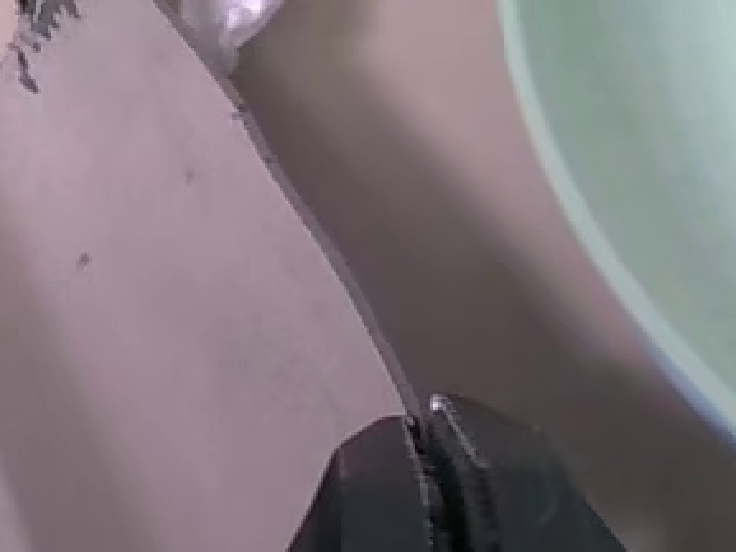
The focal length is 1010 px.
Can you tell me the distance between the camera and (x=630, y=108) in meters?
0.125

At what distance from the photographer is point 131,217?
0.531 ft

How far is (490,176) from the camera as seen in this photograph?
0.486 ft

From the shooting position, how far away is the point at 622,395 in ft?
0.402

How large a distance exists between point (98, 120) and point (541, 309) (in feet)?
0.274

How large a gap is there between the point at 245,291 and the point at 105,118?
0.048m

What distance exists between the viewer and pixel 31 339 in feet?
0.542

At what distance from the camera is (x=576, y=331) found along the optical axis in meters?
0.130

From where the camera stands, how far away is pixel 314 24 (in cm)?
18.0

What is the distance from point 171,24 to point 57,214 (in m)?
0.040

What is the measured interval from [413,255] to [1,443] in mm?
73

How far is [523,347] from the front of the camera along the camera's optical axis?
0.132 metres

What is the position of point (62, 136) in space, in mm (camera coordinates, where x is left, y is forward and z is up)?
(54, 177, 24)

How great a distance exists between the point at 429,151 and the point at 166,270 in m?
0.044

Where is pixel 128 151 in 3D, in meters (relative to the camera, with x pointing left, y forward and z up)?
(0.039, 0.165, 0.020)

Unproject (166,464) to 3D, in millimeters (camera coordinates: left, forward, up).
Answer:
(29, 142, -27)

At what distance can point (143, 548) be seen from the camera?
0.138 metres
